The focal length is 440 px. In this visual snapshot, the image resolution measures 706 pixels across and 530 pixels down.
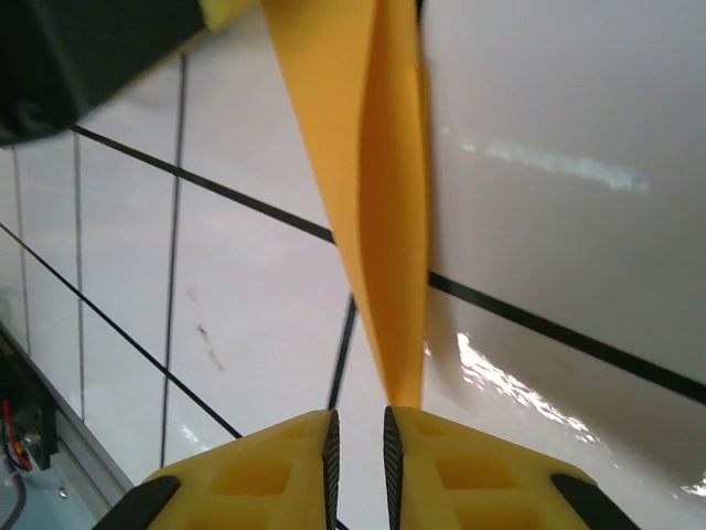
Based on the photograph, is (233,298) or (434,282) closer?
(434,282)

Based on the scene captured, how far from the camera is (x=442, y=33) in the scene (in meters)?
0.10

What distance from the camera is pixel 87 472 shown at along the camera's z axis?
1.044ft

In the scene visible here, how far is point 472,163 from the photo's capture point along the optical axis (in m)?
0.11

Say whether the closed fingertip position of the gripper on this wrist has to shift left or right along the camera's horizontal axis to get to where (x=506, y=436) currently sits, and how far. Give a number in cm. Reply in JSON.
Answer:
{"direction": "right", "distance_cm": 3.8}

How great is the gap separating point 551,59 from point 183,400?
204 millimetres

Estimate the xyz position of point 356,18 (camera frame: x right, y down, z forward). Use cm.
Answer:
(0.1, -6.5, 11.2)

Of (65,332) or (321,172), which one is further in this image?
(65,332)

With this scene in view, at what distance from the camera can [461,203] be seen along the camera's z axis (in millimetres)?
109

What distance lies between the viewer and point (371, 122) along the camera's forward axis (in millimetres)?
116

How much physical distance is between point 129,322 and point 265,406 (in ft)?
0.36

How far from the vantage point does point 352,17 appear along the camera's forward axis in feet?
0.37

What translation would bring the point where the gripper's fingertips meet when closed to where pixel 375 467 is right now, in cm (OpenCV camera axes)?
(0.5, 3.0, 4.8)

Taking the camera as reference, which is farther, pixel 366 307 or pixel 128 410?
pixel 128 410

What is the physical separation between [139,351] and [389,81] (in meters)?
0.20

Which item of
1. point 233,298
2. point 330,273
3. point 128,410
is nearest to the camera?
point 330,273

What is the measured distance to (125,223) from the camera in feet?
0.72

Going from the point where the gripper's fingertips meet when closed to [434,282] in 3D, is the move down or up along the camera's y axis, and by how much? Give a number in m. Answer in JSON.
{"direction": "up", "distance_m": 0.031}

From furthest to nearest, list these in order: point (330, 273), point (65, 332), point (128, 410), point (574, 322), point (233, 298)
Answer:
point (65, 332) > point (128, 410) > point (233, 298) > point (330, 273) > point (574, 322)

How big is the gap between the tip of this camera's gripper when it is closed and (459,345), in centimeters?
3.8

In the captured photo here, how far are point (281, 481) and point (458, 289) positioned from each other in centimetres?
6.5

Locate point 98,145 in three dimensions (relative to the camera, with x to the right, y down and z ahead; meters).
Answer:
(-0.131, -0.064, 0.223)

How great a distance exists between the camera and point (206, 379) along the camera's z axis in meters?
0.20

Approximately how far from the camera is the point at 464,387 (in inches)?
4.59

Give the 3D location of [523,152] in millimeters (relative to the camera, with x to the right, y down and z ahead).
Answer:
(39, -26, 98)

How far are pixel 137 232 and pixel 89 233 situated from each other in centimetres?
5.6

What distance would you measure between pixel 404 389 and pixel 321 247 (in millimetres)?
51
